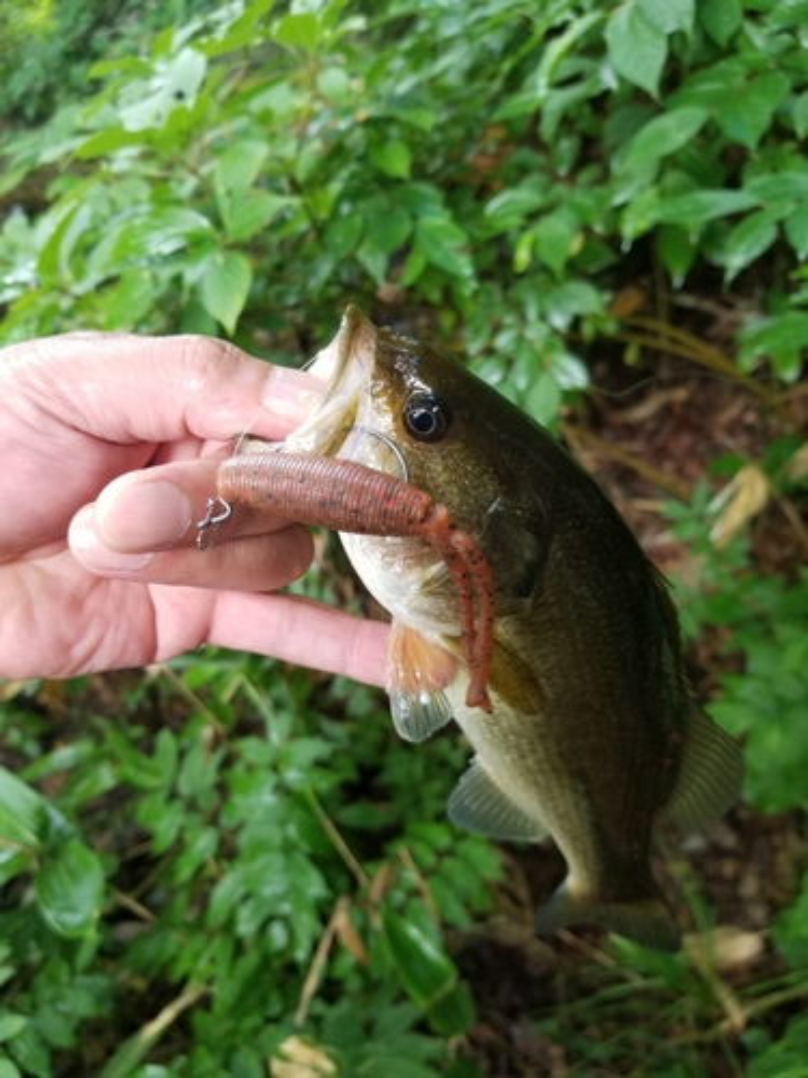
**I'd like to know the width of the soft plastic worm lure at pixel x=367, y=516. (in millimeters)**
16 millimeters

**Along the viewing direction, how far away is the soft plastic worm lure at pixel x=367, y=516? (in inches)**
10.9 inches

